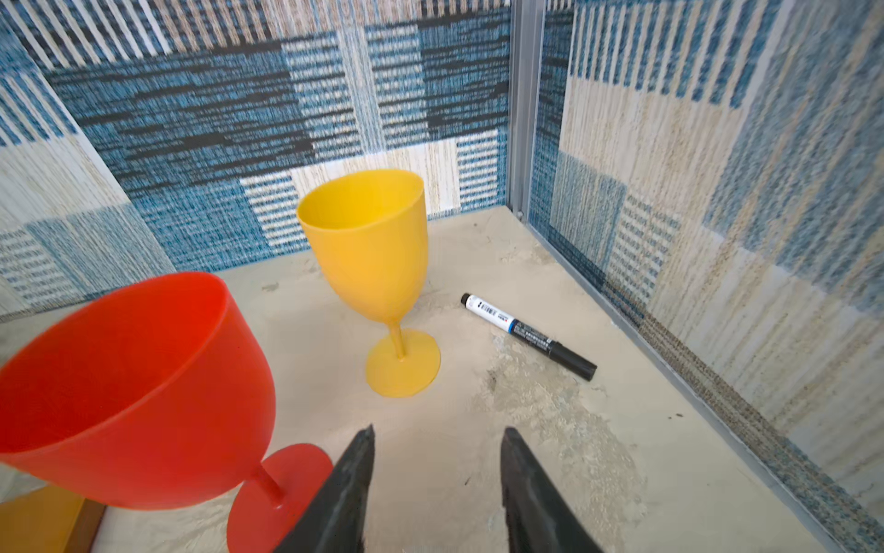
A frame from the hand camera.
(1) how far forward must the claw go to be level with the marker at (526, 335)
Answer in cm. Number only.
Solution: 18.0
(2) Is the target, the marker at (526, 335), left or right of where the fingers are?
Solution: right
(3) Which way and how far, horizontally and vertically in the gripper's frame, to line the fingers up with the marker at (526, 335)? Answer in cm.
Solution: right by 8.9, down by 9.8
